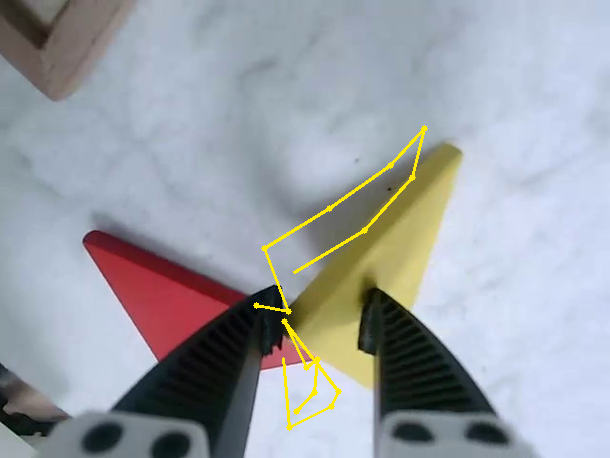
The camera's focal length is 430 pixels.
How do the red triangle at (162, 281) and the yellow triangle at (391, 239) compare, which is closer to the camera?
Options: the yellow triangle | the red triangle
the yellow triangle
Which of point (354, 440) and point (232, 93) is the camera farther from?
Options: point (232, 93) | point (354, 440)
point (354, 440)
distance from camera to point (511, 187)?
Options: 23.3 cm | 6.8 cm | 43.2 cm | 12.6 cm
12.6 cm
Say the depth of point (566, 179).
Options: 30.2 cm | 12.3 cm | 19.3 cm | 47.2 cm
12.3 cm
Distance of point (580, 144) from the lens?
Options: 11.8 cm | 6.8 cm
11.8 cm
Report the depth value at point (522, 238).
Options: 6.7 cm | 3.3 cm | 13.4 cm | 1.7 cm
13.4 cm
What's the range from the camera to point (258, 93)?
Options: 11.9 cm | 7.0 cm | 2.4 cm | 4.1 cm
11.9 cm
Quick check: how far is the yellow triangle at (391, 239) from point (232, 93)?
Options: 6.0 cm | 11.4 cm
6.0 cm
